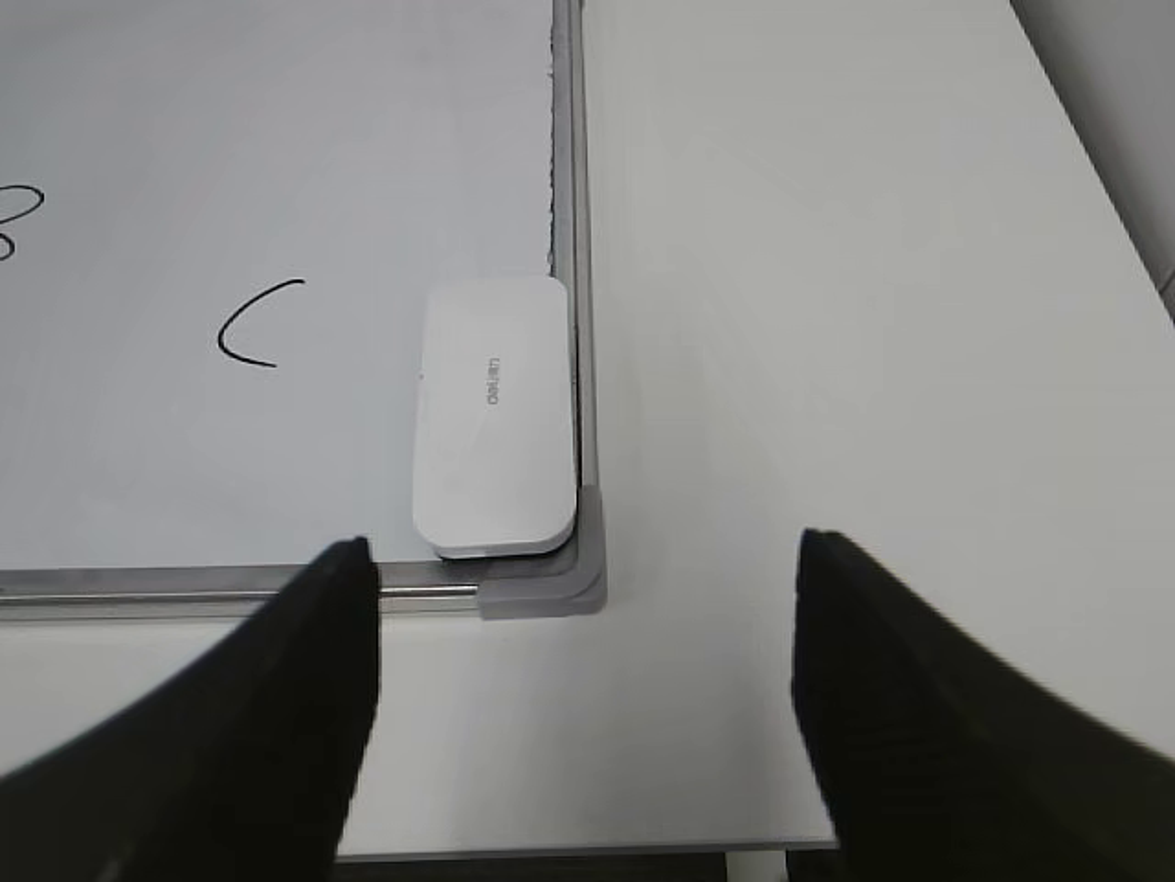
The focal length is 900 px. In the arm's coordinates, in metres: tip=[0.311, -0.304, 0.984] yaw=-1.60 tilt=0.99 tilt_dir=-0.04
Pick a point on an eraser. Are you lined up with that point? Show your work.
Eraser: pixel (494, 412)
Spot straight below the gripper: (568, 835)
Gap right in the picture ≈ -0.030 m
Gap up in the picture ≈ 0.158 m
Picture right, in the arm's axes = (cos(yaw), sin(yaw)) = (cos(-1.60), sin(-1.60)) = (-0.029, -1.000)
Picture up, in the arm's axes = (-sin(yaw), cos(yaw)) = (1.000, -0.029)
Move = gap right × picture right + gap up × picture up = -0.030 × (-0.029, -1.000) + 0.158 × (1.000, -0.029) = (0.159, 0.025) m
New position = tip + move = (0.311, -0.304) + (0.159, 0.025) = (0.470, -0.279) m
Length of the move = √(0.159² + 0.025²) = 0.161 m
Lined up (within 0.02 m)? 0.161 ≥ 0.02, so no
